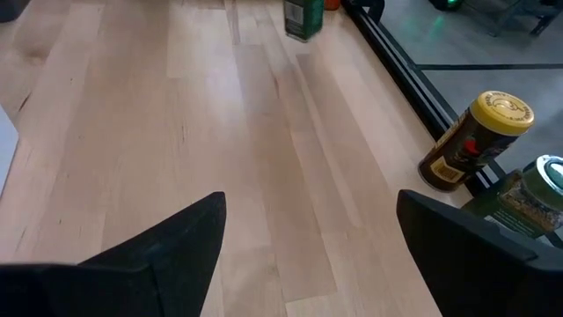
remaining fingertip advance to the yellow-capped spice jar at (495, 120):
15 cm
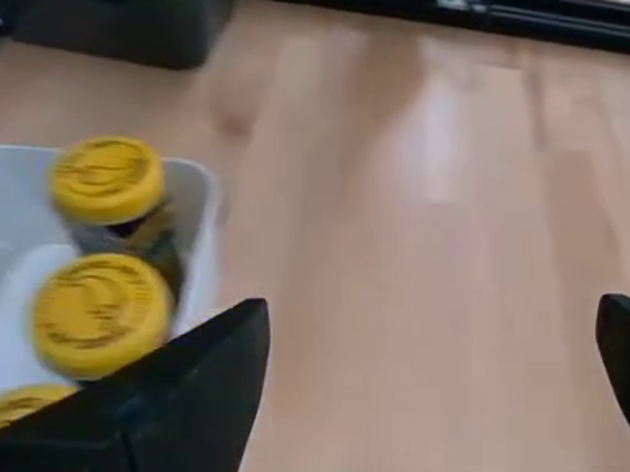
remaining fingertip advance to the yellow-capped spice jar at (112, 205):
12 cm
